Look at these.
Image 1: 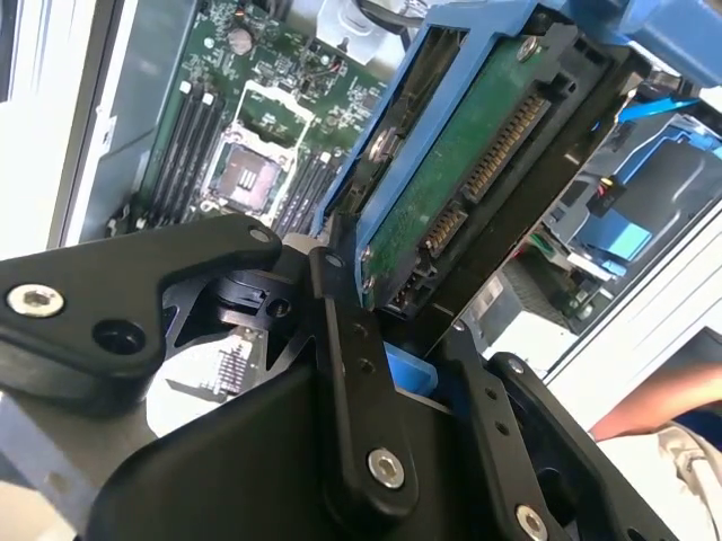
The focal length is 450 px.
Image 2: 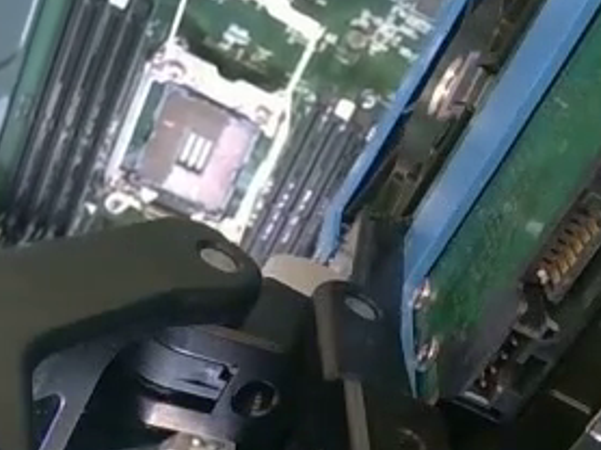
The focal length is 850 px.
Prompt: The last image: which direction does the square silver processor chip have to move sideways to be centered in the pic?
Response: Right

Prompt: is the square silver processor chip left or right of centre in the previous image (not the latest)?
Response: Left

